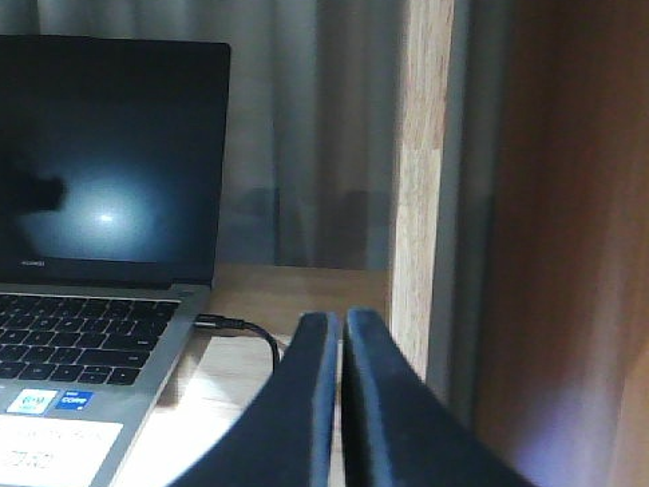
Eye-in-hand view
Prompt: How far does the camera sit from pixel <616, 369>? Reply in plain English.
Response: From the viewpoint of this photo, pixel <616, 369> is 44.1 centimeters away.

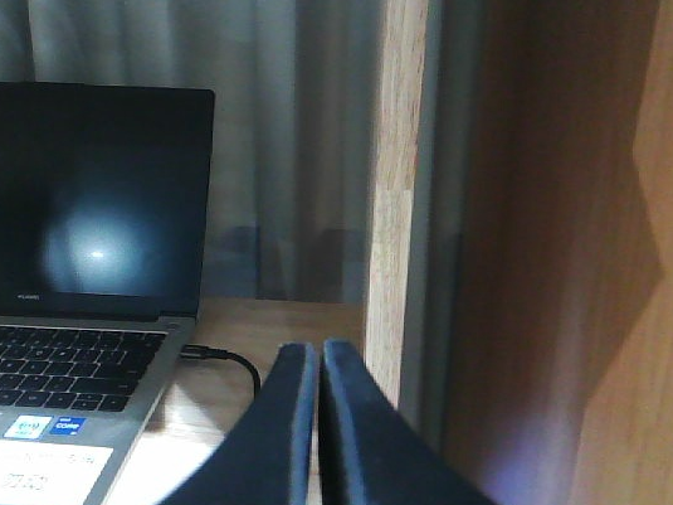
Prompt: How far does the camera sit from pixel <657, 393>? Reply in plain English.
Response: From the viewpoint of this photo, pixel <657, 393> is 35.8 centimeters away.

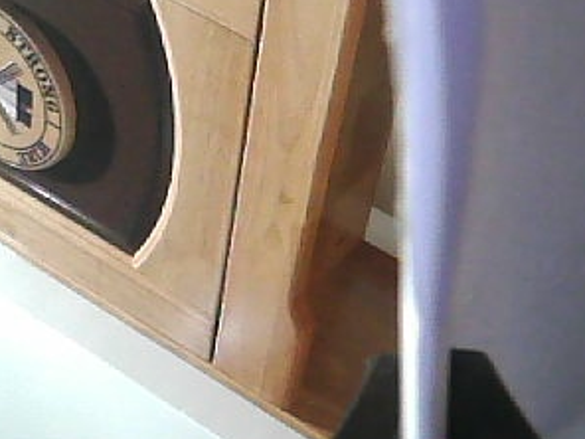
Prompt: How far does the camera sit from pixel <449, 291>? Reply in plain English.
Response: From the viewpoint of this photo, pixel <449, 291> is 24.8 centimeters away.

